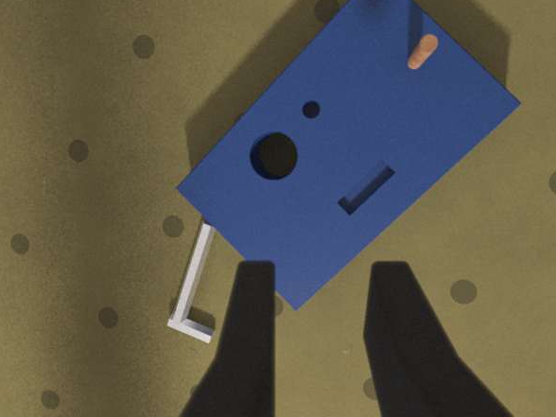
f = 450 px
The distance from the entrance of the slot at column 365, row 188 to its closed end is 0.3 cm.
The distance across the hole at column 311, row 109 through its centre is 0.7 cm.
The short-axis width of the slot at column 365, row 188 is 0.7 cm.
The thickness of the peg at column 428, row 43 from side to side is 0.5 cm.
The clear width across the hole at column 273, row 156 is 1.8 cm.
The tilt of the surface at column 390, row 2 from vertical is 90°.
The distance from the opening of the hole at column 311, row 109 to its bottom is 0.7 cm.
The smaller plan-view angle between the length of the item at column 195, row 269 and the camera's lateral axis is 71°.
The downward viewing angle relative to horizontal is 77°.
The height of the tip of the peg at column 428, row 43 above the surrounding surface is 3.2 cm.
